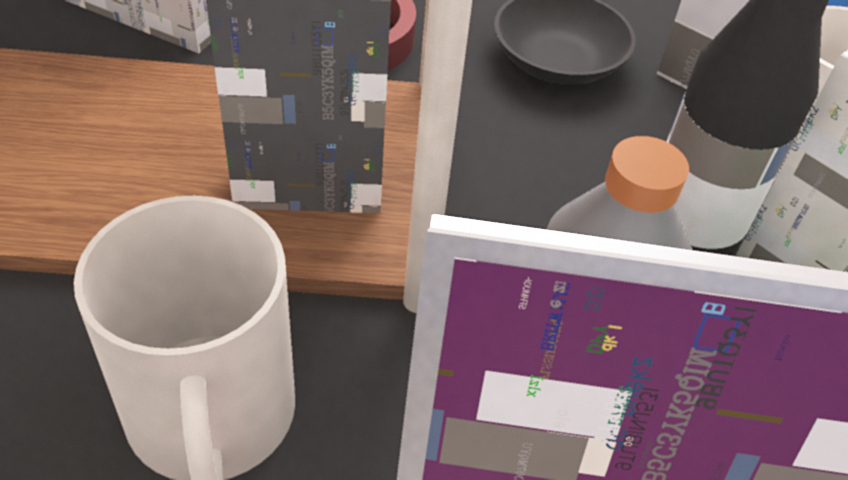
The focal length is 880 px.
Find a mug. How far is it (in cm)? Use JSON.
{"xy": [185, 301], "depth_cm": 44.8}
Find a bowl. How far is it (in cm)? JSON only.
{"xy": [564, 38], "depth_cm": 67.7}
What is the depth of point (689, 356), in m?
0.27
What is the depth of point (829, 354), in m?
0.26
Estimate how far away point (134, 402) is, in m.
0.38
